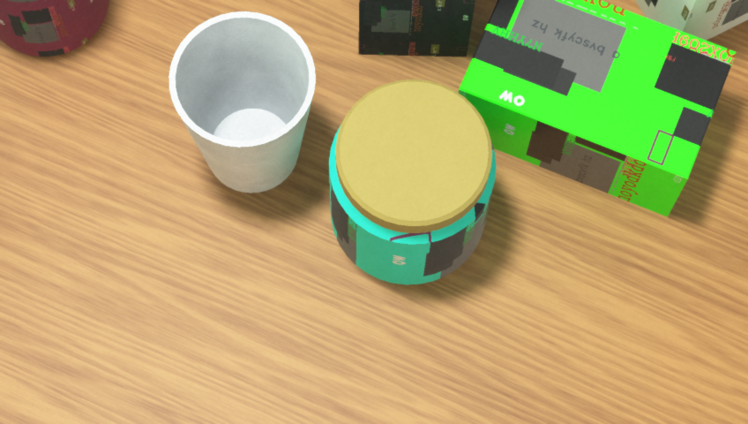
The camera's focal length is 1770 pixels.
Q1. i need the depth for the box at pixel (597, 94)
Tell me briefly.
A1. Depth: 0.912 m.

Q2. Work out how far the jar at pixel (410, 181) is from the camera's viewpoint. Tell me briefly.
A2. The depth is 0.859 m.

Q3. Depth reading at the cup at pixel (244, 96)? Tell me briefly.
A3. 0.957 m or so.

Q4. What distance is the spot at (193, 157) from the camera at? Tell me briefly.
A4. 0.964 m from the camera.

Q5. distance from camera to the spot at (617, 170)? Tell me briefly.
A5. Depth: 0.926 m.

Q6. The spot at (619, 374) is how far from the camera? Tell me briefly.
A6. It's 0.928 m away.

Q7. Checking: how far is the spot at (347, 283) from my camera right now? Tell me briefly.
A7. Maybe 0.942 m.

